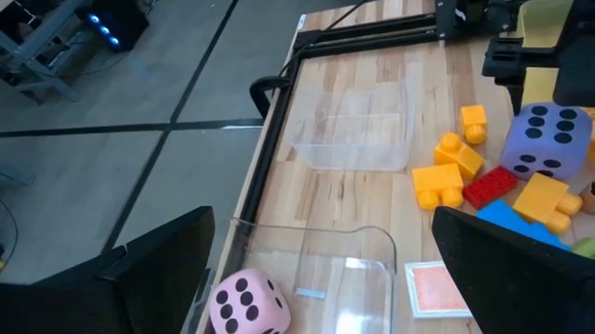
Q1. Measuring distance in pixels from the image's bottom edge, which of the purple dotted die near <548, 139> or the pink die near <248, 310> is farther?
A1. The purple dotted die.

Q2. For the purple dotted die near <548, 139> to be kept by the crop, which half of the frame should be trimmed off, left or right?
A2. Left.

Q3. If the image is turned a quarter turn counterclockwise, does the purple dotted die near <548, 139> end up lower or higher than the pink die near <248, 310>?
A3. Higher.

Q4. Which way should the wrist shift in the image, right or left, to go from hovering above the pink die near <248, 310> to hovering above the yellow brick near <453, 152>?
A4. Right.

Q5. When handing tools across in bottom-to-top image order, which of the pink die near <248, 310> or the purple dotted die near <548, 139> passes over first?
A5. The pink die.

